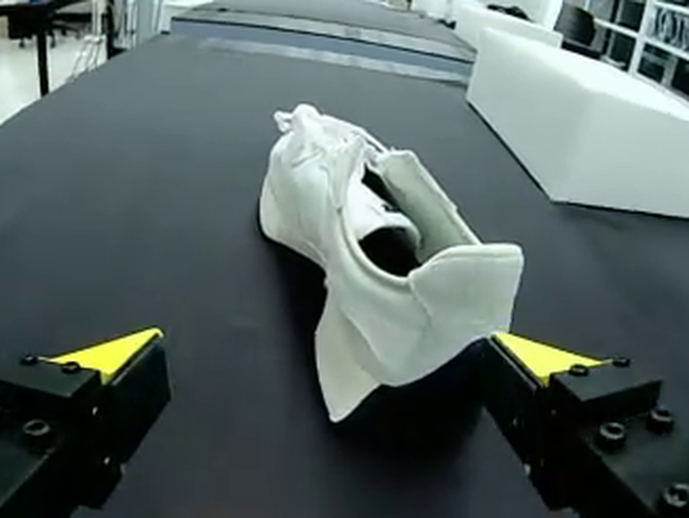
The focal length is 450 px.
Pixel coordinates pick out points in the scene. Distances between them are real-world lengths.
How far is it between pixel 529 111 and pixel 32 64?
3.96 m

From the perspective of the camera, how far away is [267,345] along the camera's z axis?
0.862 feet

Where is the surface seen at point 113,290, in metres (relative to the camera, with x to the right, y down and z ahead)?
(-0.152, 0.026, 0.267)

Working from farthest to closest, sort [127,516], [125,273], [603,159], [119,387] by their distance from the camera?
[603,159] > [125,273] > [127,516] > [119,387]

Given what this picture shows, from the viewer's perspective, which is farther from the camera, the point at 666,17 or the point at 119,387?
the point at 666,17

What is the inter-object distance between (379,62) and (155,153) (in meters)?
0.65

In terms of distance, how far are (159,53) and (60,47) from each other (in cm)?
384.2

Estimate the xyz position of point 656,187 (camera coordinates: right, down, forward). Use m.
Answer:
(0.414, -0.074, 0.479)

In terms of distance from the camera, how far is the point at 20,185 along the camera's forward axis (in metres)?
0.33

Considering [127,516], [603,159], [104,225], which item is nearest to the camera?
[127,516]

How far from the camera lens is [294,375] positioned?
249mm

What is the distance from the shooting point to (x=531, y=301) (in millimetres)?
335

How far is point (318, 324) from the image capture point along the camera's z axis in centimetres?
28.4

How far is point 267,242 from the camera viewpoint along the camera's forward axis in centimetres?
34.1

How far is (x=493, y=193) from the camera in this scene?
0.48m

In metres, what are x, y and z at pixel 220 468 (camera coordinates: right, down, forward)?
(-0.058, 0.104, 0.195)

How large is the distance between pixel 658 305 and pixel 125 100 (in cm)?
67.6

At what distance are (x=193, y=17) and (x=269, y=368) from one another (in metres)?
1.20

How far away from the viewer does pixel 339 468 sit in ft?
0.68

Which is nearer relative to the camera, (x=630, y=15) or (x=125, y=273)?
(x=125, y=273)

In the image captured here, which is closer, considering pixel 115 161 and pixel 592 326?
pixel 592 326

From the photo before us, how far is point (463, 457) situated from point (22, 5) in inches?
75.24

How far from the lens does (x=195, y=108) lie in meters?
0.53
